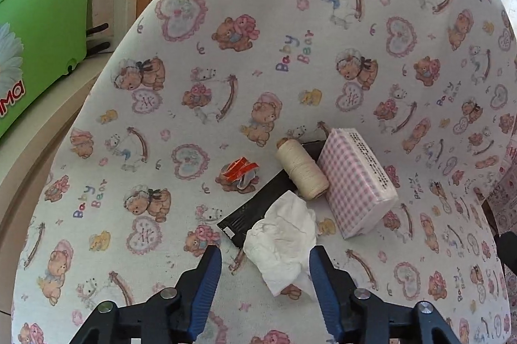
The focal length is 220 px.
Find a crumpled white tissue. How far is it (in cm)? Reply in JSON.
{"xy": [285, 241], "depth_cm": 13.5}
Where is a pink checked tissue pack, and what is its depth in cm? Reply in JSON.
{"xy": [358, 183], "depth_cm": 14.1}
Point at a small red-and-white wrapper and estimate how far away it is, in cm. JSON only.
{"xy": [241, 174], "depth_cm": 16.1}
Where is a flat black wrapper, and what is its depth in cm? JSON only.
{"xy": [252, 210], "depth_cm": 15.7}
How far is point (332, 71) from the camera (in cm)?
15.1
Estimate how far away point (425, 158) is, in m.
0.224
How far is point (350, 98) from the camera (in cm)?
16.8
